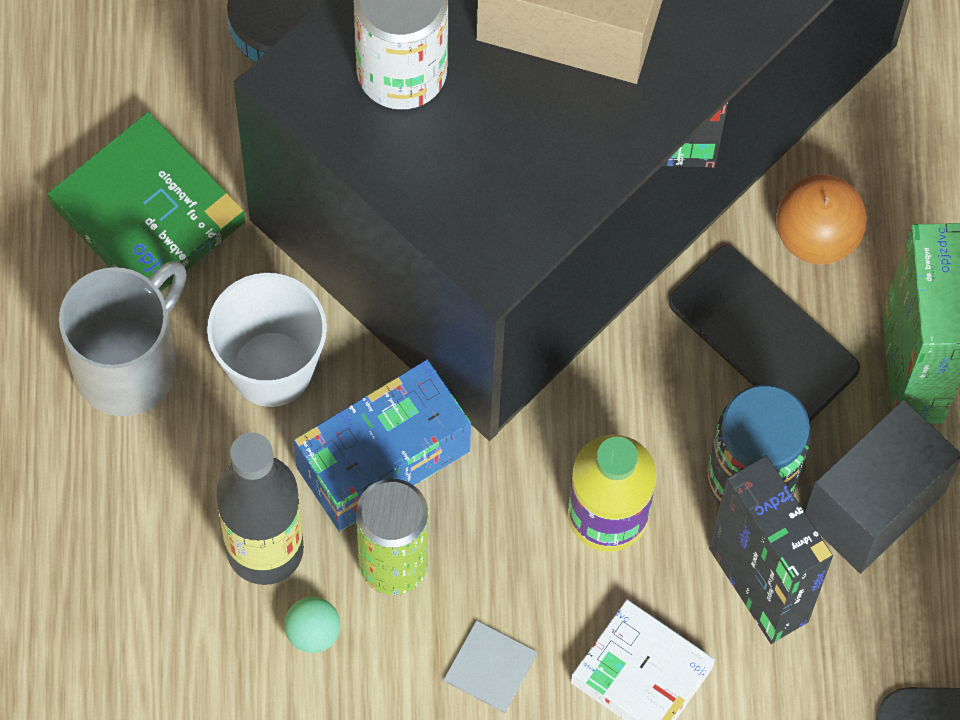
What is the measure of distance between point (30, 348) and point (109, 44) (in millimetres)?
269

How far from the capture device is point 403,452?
2.717 meters

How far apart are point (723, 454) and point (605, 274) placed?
22.3 cm

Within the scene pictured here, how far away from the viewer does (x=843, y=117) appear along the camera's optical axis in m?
2.895

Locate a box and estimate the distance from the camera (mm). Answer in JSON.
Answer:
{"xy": [882, 486], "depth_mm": 2688}

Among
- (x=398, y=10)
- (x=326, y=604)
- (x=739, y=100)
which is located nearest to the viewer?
(x=398, y=10)

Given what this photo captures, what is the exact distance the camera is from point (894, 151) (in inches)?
113.59

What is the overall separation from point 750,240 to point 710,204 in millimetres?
43

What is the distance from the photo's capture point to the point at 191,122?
2.885 metres

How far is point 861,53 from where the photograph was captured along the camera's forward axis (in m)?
2.904

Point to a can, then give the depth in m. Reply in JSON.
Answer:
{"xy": [401, 50], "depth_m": 2.501}

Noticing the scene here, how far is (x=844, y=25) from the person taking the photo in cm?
291.2

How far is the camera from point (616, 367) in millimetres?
2818

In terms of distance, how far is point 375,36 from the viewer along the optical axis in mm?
2491

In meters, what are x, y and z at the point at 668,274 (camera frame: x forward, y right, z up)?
(2.846, 0.150, 0.068)

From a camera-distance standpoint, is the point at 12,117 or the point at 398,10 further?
the point at 12,117

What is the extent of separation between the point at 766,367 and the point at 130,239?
1.675ft

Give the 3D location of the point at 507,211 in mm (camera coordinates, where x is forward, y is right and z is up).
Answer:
(2574, 20, 107)

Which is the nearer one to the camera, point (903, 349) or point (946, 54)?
point (903, 349)
